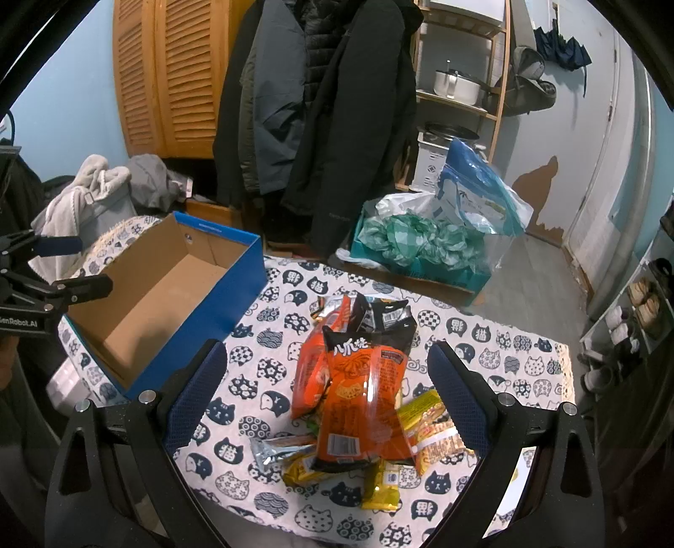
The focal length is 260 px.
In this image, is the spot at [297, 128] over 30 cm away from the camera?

Yes

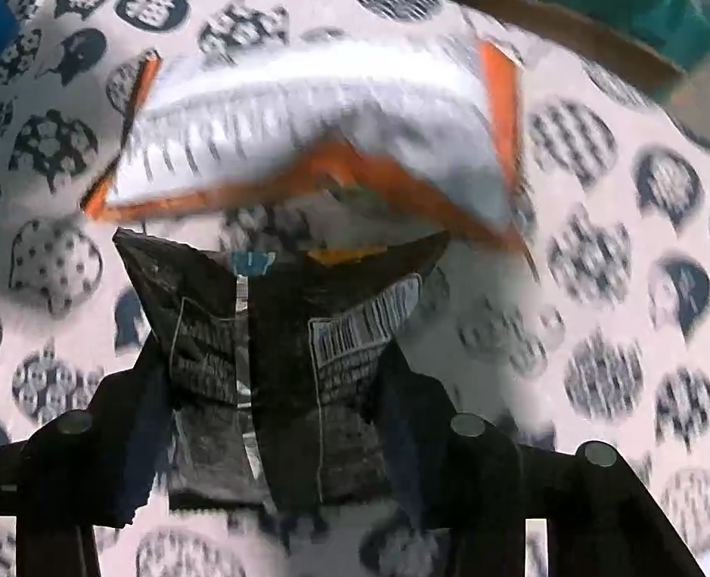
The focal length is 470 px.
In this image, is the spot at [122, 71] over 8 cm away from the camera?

Yes

